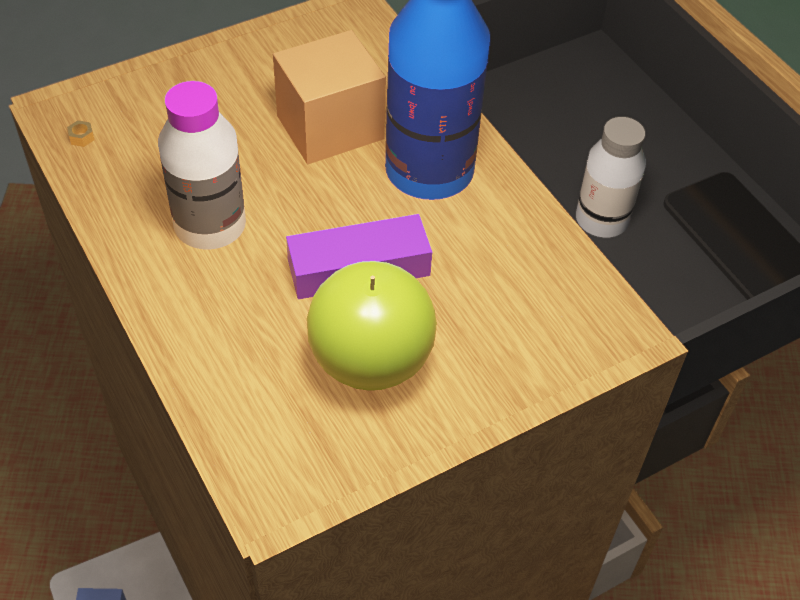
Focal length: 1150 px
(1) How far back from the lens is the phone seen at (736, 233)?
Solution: 90.2 cm.
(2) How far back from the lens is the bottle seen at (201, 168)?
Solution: 68.1 cm.
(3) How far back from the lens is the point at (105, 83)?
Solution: 83.2 cm.
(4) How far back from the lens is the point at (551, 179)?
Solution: 94.2 cm.
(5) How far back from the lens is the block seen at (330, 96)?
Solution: 74.9 cm.
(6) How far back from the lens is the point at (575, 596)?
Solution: 97.4 cm.
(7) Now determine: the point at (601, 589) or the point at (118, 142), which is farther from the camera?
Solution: The point at (601, 589).
